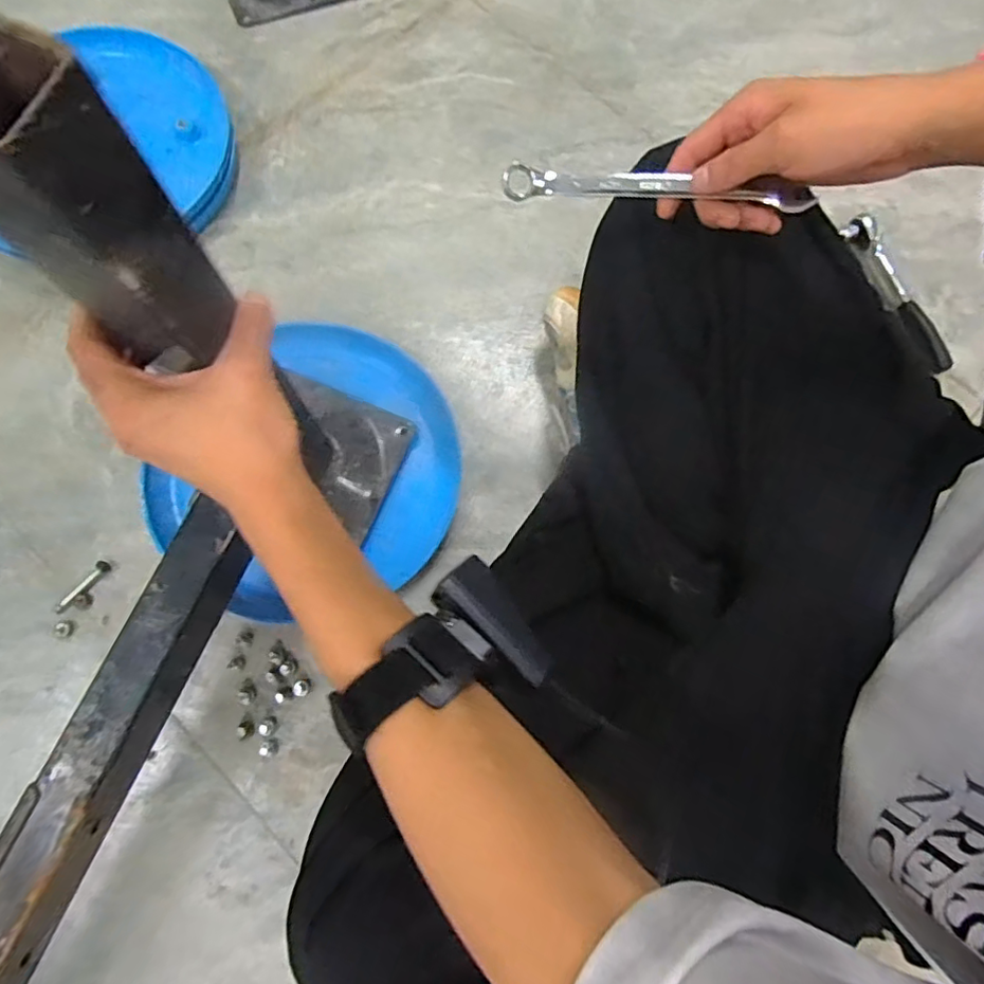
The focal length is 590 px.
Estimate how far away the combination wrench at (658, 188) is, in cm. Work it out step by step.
Edge pixels: (500, 180), (815, 196)
True size across the view ≈ 19.4 cm
Apparent size = √((815 − 500)² + (196 − 180)²) = 315 px
Distance = focal length × true size / apparent size = 590 × 19.4 / 315 = 36.3 cm
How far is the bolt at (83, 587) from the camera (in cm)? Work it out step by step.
Edge pixels: (109, 562), (59, 615)
True size across the view ≈ 6.9 cm
Apparent size = √((109 − 59)² + (615 − 562)²) = 73 px
Distance = focal length × true size / apparent size = 590 × 6.9 / 73 = 55.8 cm
